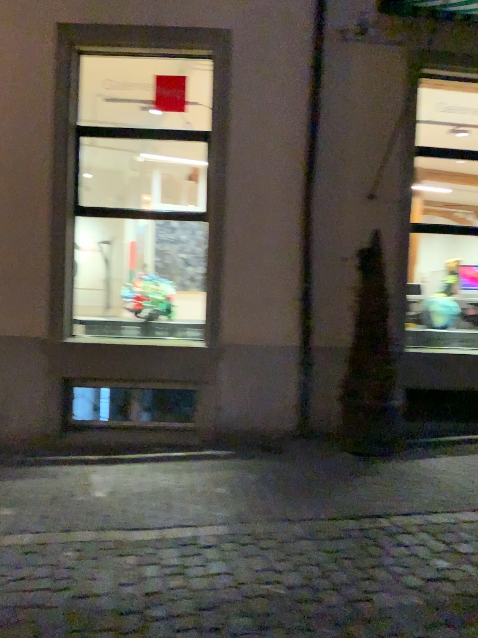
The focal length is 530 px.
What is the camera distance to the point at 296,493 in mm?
4191

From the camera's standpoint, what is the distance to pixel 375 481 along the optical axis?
4.40 m

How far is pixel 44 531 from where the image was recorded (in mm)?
3584

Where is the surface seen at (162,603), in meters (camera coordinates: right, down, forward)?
(-0.38, 1.45, 2.64)

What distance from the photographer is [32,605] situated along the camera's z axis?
2.65m

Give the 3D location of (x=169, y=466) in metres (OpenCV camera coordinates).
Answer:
(-0.63, 1.42, 4.88)

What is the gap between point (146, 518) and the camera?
376 centimetres

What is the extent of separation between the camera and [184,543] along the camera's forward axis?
3.36 meters

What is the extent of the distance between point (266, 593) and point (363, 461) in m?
2.38

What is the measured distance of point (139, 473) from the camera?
4.71 m

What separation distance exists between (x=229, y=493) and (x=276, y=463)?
77cm

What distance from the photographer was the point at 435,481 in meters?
4.34

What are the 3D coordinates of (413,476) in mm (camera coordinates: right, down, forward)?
(1481, 1385, 4473)

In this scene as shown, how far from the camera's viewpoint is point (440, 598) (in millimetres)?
2656
